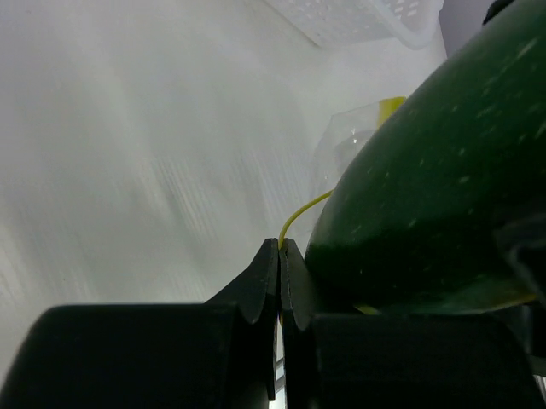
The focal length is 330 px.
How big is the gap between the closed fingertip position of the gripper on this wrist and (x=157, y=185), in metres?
0.13

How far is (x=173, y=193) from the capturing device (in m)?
0.25

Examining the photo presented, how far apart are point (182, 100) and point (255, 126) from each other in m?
0.07

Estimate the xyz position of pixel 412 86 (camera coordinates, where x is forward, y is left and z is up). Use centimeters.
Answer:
(44.6, -18.2, 16.0)

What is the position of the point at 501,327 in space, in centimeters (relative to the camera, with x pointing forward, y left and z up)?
(3.2, -2.2, -1.2)

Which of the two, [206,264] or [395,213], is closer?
[395,213]

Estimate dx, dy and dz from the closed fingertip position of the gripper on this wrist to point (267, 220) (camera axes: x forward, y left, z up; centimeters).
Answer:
(14.8, 1.0, 0.6)

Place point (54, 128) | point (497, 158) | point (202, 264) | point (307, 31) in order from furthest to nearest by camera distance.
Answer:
1. point (307, 31)
2. point (202, 264)
3. point (54, 128)
4. point (497, 158)

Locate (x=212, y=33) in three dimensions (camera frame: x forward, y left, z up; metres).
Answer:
(0.274, 0.054, 0.142)

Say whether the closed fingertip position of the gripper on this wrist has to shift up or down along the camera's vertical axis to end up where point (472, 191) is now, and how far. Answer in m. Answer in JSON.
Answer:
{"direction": "up", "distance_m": 0.022}

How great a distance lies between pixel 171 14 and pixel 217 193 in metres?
0.14

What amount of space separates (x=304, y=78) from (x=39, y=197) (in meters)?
0.25

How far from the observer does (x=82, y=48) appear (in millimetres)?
217

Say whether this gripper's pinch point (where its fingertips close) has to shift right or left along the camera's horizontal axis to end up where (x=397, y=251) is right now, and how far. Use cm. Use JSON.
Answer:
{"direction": "right", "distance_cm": 2.8}

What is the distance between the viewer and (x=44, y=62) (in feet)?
0.67

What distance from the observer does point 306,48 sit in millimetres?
335

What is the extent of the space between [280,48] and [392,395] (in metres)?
0.33

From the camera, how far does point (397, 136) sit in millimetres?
80

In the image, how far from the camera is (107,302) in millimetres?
220

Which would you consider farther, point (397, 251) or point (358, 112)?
point (358, 112)

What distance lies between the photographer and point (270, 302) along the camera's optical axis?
81mm

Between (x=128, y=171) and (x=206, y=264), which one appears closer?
(x=128, y=171)

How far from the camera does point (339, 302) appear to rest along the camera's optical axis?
0.08 meters

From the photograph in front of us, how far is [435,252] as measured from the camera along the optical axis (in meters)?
0.07

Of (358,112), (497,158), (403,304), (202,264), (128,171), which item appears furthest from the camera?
(358,112)

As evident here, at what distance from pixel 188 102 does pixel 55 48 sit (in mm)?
90
